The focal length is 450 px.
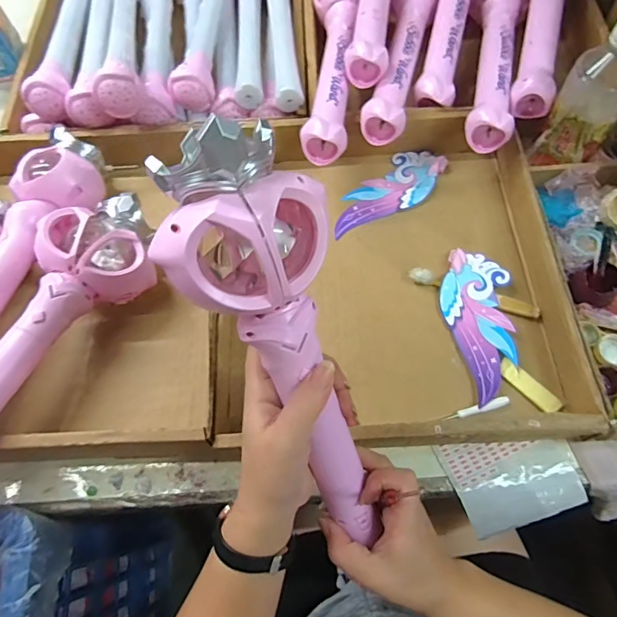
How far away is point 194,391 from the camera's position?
0.454 meters

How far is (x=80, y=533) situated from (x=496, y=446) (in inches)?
18.23

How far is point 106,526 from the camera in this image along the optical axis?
53.9 centimetres

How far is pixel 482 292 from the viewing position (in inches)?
19.03

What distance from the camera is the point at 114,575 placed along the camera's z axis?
1.844 feet

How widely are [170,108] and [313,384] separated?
0.434 metres

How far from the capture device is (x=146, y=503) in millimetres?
420

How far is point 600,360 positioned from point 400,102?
13.64 inches

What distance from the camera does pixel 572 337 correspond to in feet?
1.382

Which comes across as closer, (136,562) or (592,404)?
(592,404)

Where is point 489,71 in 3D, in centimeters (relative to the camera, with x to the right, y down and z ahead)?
(21.3, -27.9, 52.8)

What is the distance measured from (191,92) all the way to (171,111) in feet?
0.108

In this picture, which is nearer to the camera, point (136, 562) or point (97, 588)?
point (97, 588)

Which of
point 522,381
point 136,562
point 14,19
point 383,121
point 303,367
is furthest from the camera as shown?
point 14,19

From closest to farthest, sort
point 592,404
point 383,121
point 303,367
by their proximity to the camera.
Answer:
point 303,367 → point 592,404 → point 383,121

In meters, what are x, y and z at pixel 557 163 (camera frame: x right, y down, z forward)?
(0.292, -0.170, 0.526)

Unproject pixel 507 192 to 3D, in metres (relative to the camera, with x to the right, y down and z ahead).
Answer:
(0.243, -0.142, 0.548)

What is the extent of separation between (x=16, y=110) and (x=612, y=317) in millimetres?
735

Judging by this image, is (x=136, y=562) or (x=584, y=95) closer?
(x=584, y=95)

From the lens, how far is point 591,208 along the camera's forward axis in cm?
51.1

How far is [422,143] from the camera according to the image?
1.869ft

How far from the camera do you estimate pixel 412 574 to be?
32.4 centimetres

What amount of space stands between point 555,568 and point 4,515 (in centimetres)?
101.4
